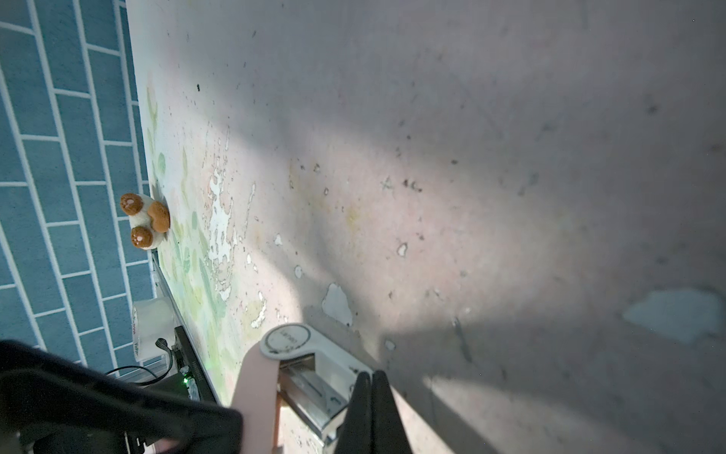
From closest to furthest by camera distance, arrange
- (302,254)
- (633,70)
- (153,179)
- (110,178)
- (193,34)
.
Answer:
(633,70) → (302,254) → (193,34) → (153,179) → (110,178)

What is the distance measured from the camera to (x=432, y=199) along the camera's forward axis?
0.247ft

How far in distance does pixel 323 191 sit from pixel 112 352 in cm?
72.9

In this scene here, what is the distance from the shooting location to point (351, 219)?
0.101m

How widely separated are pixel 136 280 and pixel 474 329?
26.94 inches

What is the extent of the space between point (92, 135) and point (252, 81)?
470 millimetres

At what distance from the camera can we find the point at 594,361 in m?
0.053

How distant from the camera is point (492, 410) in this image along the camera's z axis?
70 mm

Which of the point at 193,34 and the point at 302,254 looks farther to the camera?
the point at 193,34

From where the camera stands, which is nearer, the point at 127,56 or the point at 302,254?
the point at 302,254

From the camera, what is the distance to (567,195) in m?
0.053

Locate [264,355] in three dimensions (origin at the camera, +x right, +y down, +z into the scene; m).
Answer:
(-0.040, 0.049, 0.104)

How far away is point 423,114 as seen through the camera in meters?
0.074

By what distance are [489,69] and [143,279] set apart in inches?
27.59

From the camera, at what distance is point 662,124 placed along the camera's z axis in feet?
0.142

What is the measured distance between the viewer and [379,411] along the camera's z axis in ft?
0.233

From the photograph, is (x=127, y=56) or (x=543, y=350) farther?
(x=127, y=56)

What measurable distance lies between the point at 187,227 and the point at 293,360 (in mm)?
265

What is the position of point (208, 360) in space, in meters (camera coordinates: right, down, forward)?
(-0.191, 0.154, 0.317)

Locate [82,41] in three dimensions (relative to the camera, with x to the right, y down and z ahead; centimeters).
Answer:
(-40.0, -24.7, 38.9)

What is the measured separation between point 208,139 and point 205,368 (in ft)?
0.919

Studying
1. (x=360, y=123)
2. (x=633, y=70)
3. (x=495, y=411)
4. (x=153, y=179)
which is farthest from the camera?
(x=153, y=179)

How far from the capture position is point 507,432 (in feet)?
0.221
